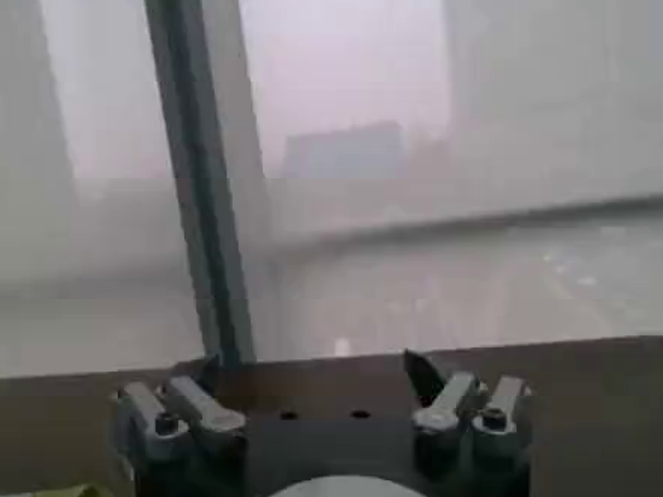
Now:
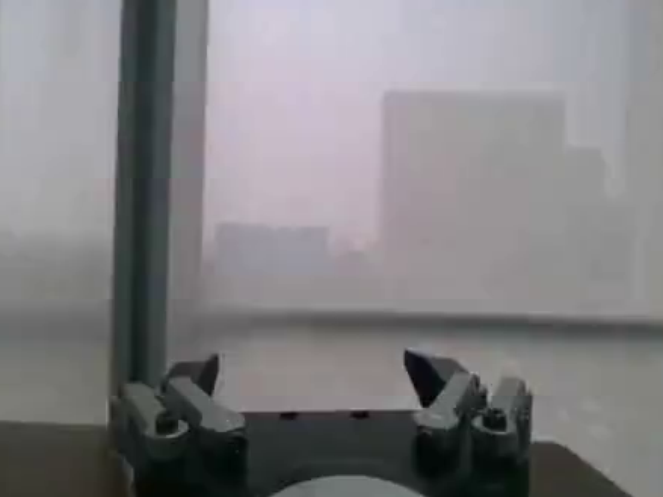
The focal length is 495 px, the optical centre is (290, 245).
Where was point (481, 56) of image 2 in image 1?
out of view
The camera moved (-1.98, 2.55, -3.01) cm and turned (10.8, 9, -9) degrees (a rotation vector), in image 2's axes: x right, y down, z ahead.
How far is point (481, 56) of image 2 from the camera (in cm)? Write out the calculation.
In image 1: out of view, so can't triangulate
Estimated depth ~ 89.0 cm
